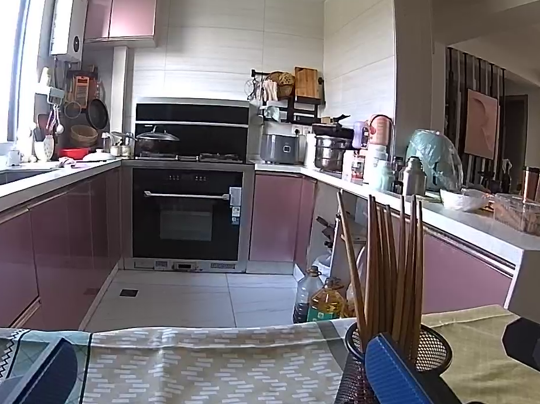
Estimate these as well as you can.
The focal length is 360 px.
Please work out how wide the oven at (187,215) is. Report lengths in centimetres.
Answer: 85
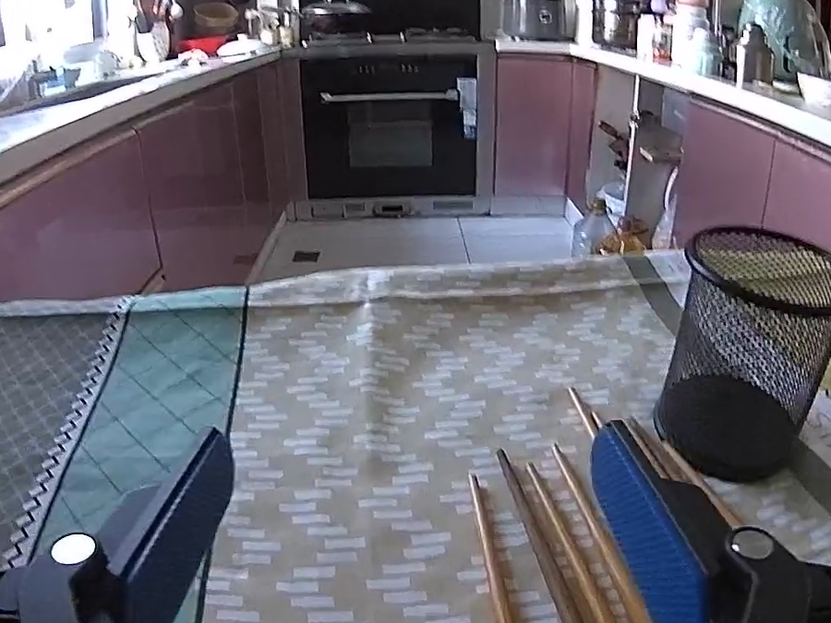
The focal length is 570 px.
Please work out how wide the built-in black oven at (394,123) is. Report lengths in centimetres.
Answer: 74
